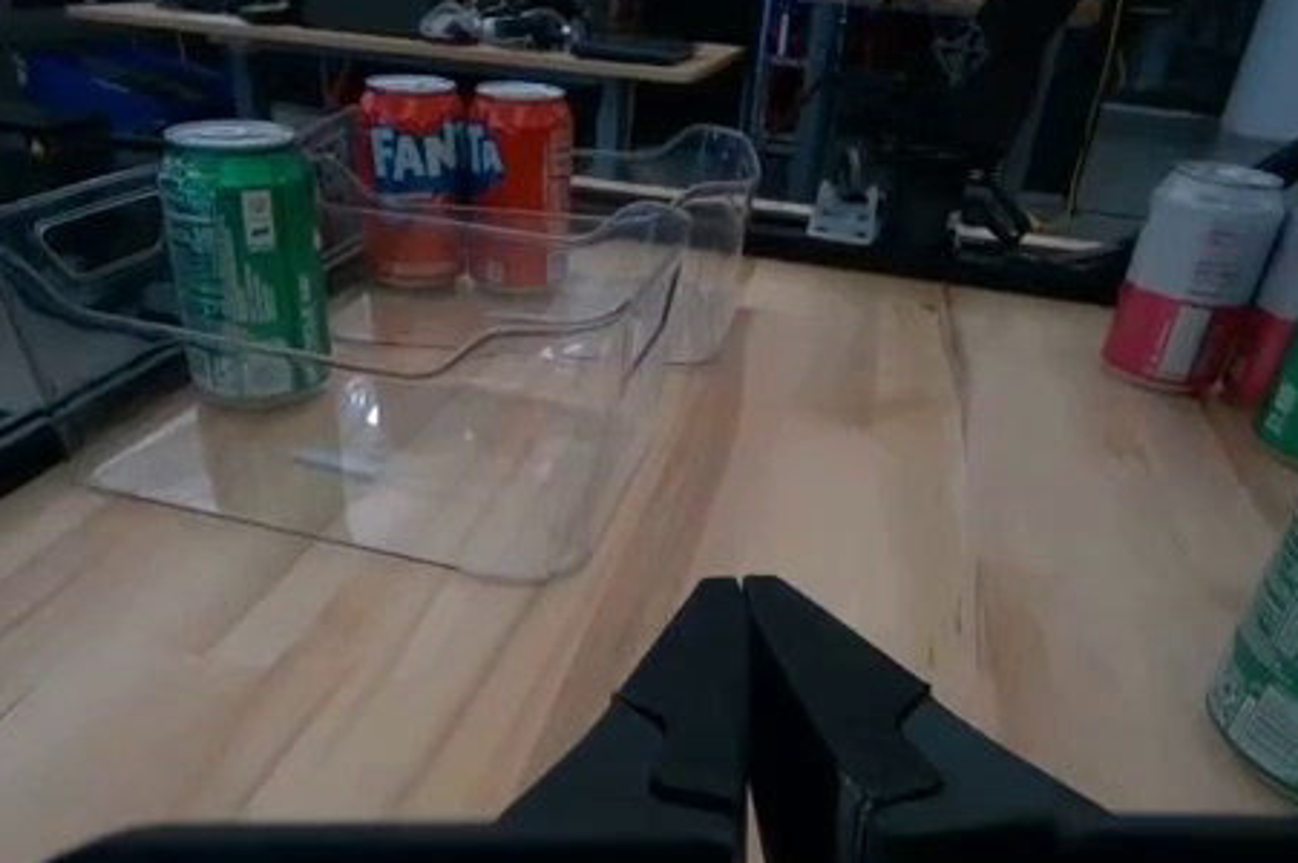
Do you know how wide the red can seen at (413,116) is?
6.1 centimeters.

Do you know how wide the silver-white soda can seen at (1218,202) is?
6.5 centimeters.

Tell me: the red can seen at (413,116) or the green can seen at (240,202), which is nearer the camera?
The green can.

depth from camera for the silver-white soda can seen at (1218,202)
49.8 centimeters.

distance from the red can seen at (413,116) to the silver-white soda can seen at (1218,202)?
45.9 centimeters.

